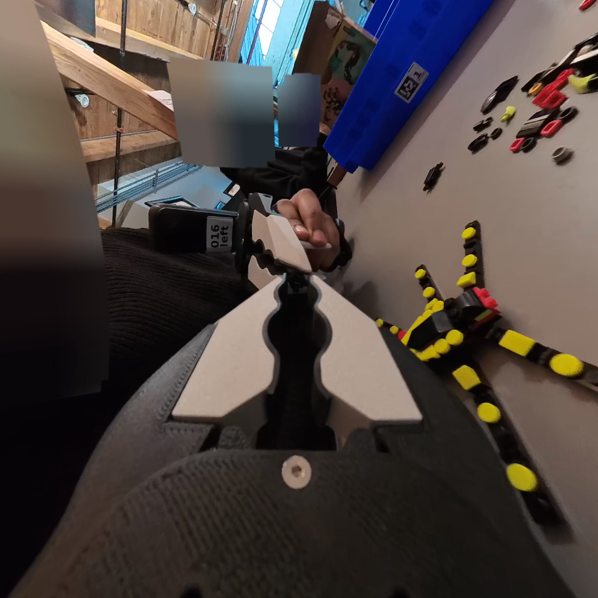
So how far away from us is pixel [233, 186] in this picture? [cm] That's 174.0 centimeters.
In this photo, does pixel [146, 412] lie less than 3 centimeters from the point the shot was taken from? nope
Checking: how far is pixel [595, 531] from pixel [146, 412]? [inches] roughly 5.3 inches
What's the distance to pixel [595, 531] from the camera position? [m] 0.076 meters, roughly.
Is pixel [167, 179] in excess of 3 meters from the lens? yep
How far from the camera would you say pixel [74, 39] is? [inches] Roughly 83.9 inches.
